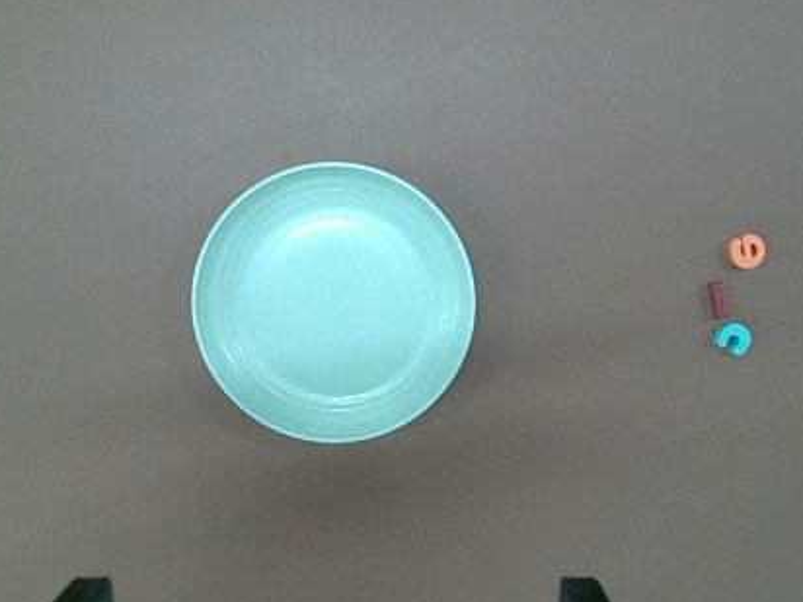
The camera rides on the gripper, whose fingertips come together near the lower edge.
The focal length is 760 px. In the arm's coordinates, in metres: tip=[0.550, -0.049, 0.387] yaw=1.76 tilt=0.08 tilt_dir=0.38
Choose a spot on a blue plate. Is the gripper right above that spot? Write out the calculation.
Blue plate: at (334, 285)
Where the gripper would land: (364, 306)
Error right in the picture ≈ -0.021 m
Error up in the picture ≈ 0.016 m
Picture right, in the arm's axes = (cos(yaw), sin(yaw)) = (cos(1.76), sin(1.76)) = (-0.188, 0.982)
Picture up, in the arm's axes = (-sin(yaw), cos(yaw)) = (-0.982, -0.188)
Move = error right × picture right + error up × picture up = -0.021 × (-0.188, 0.982) + 0.016 × (-0.982, -0.188) = (-0.012, -0.024) m
Goal = tip + move = (0.550, -0.049) + (-0.012, -0.024) = (0.538, -0.073) m
Length of the move = √((-0.012)² + (-0.024)²) = 0.027 m
Lined up (within 0.02 m)? 0.027 ≥ 0.02, so no
